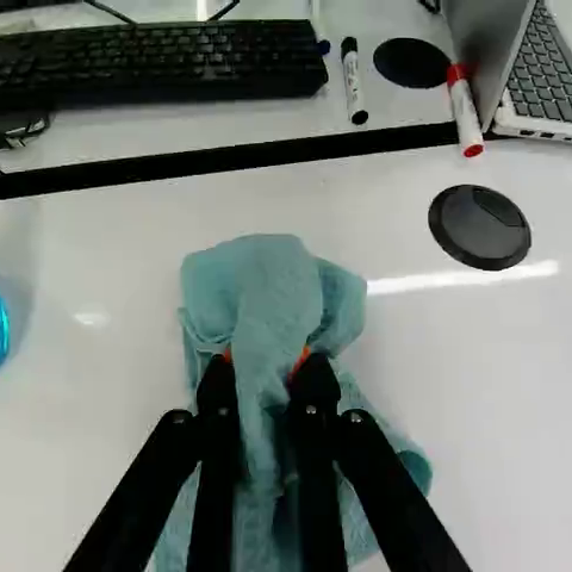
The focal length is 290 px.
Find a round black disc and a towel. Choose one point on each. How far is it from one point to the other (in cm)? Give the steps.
Round black disc: at (477, 225), depth ≈ 25.2 cm
Towel: at (260, 297), depth ≈ 13.7 cm
Offset in the image plane ≈ 20.3 cm
Depth offset = 25.2 − 13.7 = 11.5 cm
Total distance = √(offset in the image plane² + depth offset²) = √(20.3² + 11.5²) = 23.3 cm
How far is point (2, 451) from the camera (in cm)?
19.7
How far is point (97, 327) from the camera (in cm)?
22.8
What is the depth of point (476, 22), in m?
0.271
